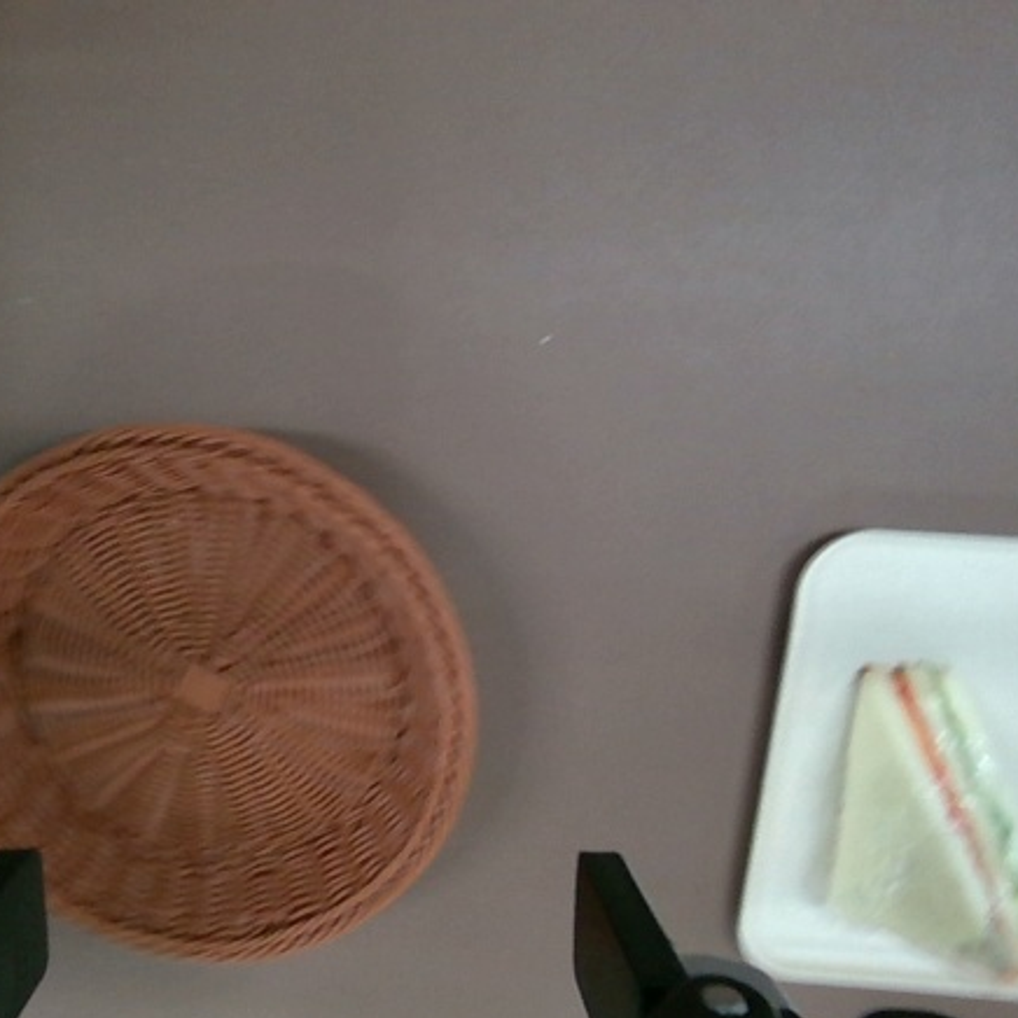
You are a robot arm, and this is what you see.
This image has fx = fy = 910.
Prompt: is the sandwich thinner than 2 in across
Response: No

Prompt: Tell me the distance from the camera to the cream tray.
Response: 18.4 in

